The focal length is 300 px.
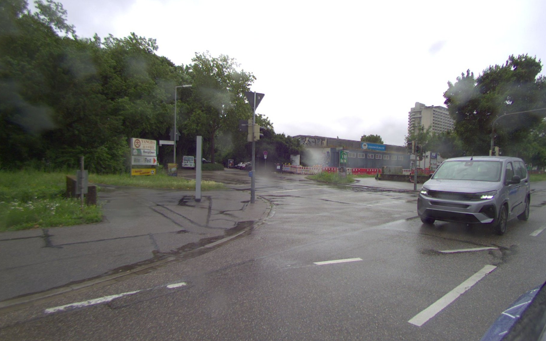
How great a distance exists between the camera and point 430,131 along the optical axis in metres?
36.2

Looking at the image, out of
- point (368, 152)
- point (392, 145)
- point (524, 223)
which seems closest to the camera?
point (524, 223)

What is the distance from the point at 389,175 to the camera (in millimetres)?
27686

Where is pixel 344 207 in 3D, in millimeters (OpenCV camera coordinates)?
(2668, 1314, 11068)

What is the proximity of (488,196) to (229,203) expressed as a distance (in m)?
7.91

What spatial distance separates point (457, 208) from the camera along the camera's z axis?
6.85 meters

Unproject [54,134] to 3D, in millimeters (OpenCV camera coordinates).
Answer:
(-16776, -2640, 22732)

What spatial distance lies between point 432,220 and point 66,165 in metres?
24.4

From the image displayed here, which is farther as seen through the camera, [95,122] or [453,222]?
[95,122]

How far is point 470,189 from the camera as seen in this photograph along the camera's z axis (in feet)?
21.9

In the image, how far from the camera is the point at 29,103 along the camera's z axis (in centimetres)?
2069

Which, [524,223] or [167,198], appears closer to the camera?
[524,223]

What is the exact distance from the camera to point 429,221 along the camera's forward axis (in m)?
7.71

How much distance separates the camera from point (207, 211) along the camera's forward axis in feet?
30.6

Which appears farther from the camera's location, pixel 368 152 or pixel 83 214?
pixel 368 152

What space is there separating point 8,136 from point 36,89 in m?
4.27

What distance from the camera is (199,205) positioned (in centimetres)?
1012

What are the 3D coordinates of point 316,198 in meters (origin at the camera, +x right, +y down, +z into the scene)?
(1.96, 1.24, 13.47)

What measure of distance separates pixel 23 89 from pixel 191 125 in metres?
21.4

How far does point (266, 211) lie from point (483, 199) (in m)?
5.84

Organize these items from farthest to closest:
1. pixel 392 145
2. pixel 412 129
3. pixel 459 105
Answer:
pixel 392 145 → pixel 412 129 → pixel 459 105

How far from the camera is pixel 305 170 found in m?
41.7

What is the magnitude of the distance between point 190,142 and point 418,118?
40242mm
